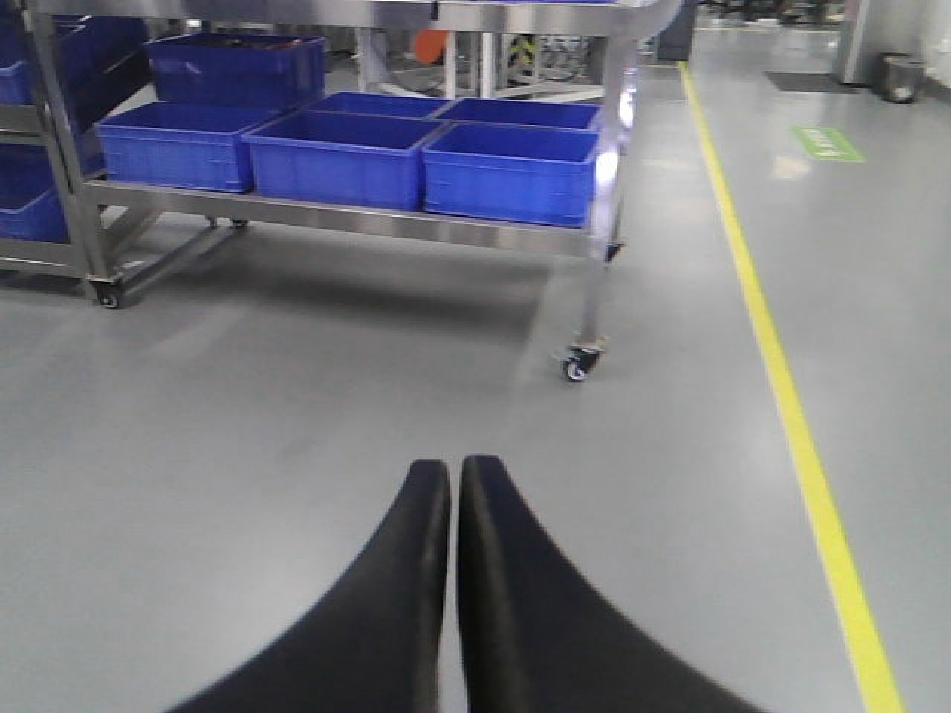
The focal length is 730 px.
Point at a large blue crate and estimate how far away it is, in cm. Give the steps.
Pixel: (358, 159)
Edges: (252, 149), (422, 165)
Span in pixels = √((422 - 252)² + (165 - 149)²) = 171 px
Actual span ≈ 43.1 cm
Depth = focal length · actual span / span in pixels = 730 · 43.1 / 171 = 184.0 cm
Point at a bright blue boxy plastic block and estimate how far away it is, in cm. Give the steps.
Pixel: (520, 174)
Edges: (427, 168), (593, 180)
Span in pixels = √((593 - 427)² + (180 - 168)²) = 166 px
Actual span ≈ 40.0 cm
Depth = focal length · actual span / span in pixels = 730 · 40.0 / 166 = 175.9 cm
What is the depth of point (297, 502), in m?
1.46
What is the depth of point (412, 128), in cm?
204.8
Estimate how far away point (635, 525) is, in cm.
141.4
